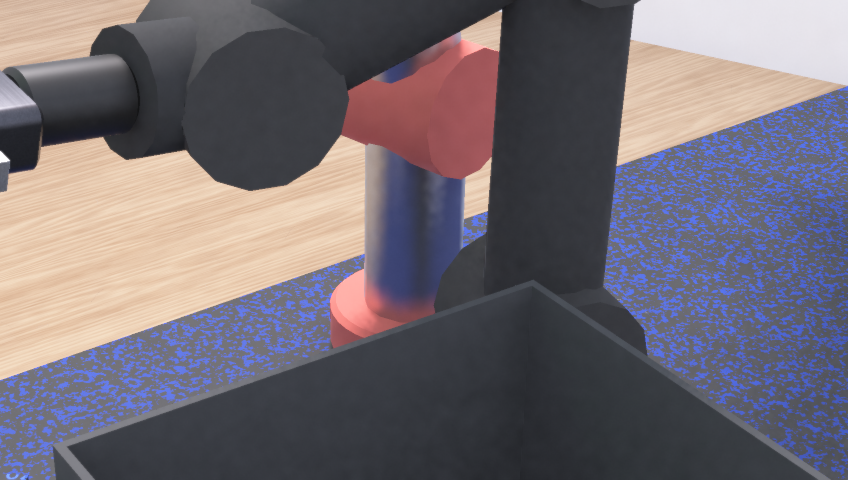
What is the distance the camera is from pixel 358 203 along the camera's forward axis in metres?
2.849

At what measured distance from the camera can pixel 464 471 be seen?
0.858 m

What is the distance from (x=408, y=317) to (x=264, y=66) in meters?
0.362

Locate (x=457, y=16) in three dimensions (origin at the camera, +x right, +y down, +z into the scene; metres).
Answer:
(0.017, -0.113, 0.834)

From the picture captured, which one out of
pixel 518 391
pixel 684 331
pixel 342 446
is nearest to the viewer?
pixel 342 446

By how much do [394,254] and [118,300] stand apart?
148.7 cm

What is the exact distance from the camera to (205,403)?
2.414ft

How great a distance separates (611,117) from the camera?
87.0cm

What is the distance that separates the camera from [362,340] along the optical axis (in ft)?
2.560

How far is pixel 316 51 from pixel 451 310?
5.82 inches

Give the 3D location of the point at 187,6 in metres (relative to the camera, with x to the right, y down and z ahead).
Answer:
(-0.122, -0.121, 0.857)

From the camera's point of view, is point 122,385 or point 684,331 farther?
point 684,331

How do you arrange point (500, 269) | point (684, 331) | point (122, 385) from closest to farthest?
point (500, 269) → point (122, 385) → point (684, 331)

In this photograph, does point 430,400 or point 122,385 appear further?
point 122,385

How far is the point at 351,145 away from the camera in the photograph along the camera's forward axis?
120.26 inches

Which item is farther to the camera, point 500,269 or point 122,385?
point 122,385

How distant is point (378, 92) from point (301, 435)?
34.7 centimetres

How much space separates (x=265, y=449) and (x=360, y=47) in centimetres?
20.9

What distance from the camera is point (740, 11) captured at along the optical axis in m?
3.407

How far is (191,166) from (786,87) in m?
1.224

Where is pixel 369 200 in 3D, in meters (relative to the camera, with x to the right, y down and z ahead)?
(-0.037, -0.027, 1.127)

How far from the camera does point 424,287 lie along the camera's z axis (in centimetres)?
113.8

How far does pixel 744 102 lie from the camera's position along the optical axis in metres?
3.273
